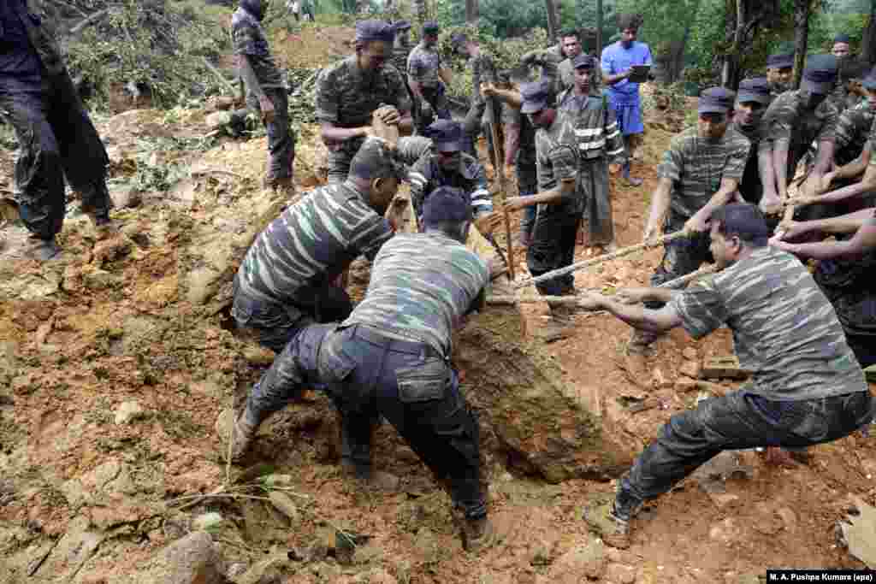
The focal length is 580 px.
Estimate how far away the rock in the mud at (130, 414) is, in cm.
285.9
